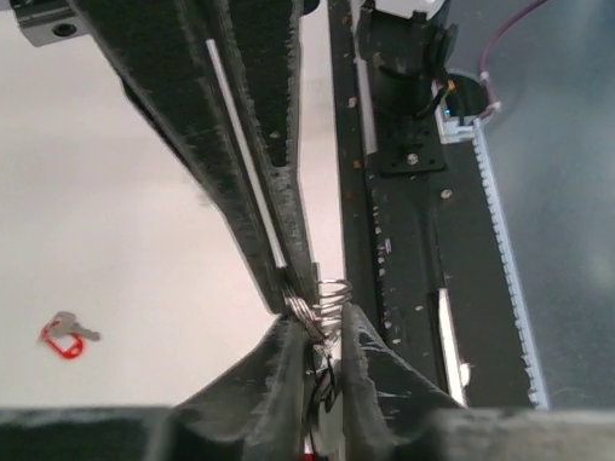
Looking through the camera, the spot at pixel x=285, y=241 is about 4.5 inches away.
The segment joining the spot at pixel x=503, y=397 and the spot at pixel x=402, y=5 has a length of 13.8 inches.
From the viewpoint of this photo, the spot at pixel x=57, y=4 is 5.0 inches away.
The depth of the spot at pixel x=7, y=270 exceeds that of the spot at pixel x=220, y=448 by 19.7 inches.
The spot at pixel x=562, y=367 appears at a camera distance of 17.1 inches.
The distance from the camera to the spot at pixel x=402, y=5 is 18.1 inches.
